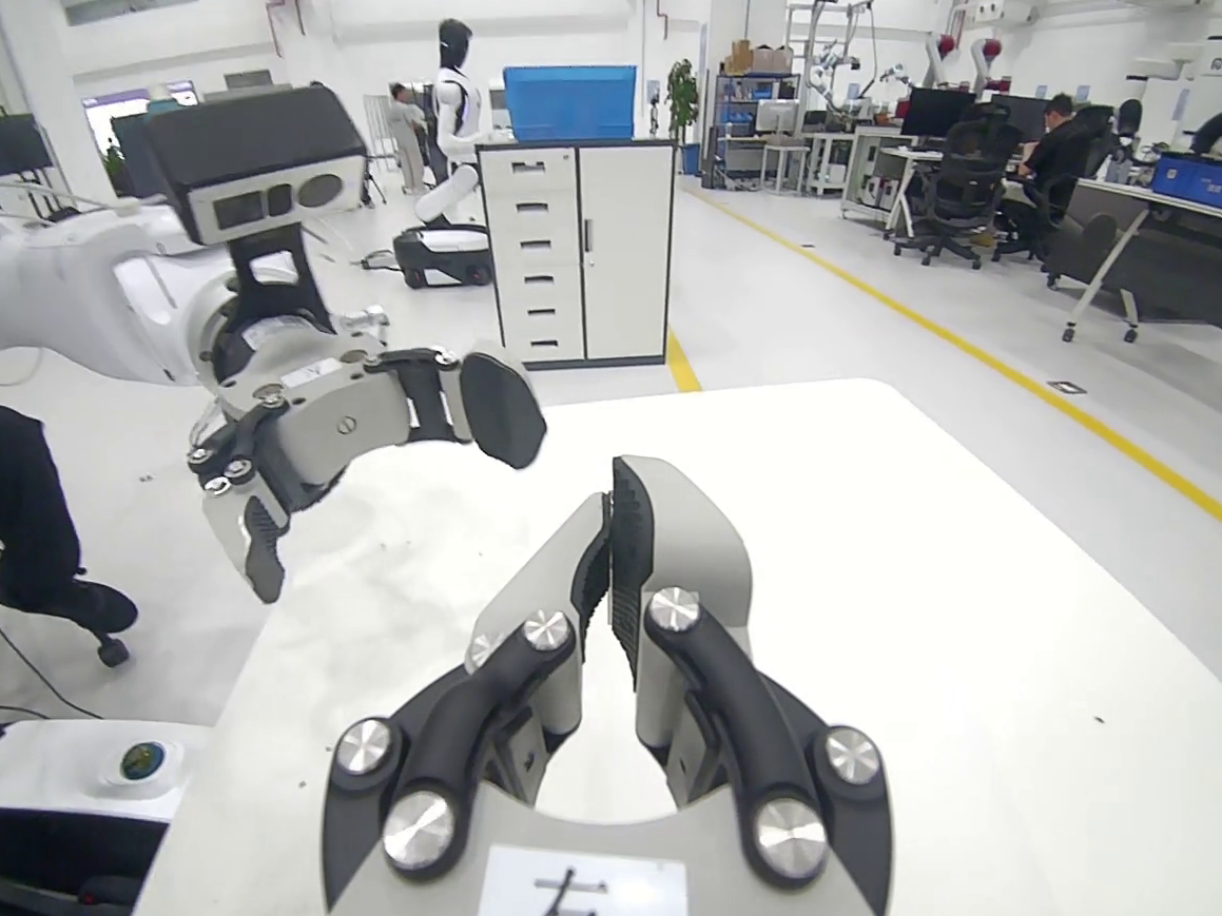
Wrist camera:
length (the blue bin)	0.50 m
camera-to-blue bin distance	1.90 m
